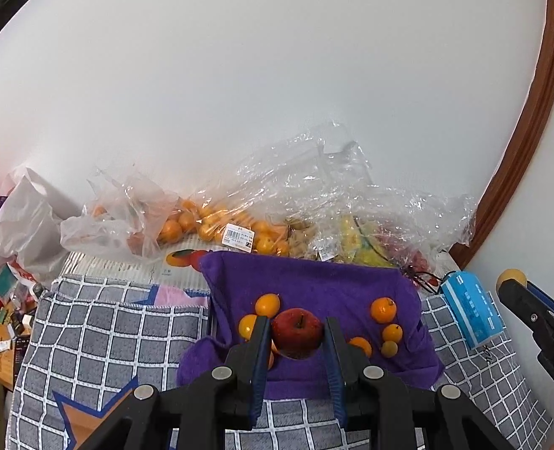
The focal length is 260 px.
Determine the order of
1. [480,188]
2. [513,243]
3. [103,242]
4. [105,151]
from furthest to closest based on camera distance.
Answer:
1. [480,188]
2. [513,243]
3. [105,151]
4. [103,242]

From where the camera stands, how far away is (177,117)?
0.41m

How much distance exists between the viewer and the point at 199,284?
0.38 meters

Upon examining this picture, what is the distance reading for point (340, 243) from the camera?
1.490ft

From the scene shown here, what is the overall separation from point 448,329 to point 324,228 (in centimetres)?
30.6

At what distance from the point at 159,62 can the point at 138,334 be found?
0.42 metres

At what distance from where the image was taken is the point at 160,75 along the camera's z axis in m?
0.36

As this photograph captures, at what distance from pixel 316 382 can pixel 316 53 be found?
484 mm

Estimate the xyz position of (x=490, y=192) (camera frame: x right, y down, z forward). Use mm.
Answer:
(581, -113, 533)

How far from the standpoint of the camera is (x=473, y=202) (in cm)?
48.0

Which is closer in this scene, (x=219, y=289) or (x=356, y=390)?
(x=356, y=390)

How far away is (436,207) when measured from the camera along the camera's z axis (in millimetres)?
372

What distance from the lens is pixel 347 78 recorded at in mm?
393

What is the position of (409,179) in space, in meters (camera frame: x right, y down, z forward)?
(0.295, -0.110, 0.523)

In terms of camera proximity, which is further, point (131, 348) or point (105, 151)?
point (105, 151)

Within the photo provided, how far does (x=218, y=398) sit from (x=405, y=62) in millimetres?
536

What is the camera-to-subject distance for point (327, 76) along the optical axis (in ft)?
1.28

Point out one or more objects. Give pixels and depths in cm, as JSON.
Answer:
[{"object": "glossy round red apple", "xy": [297, 333], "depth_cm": 10.3}, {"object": "fuzzy purple towel", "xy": [322, 290], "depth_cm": 40.9}]
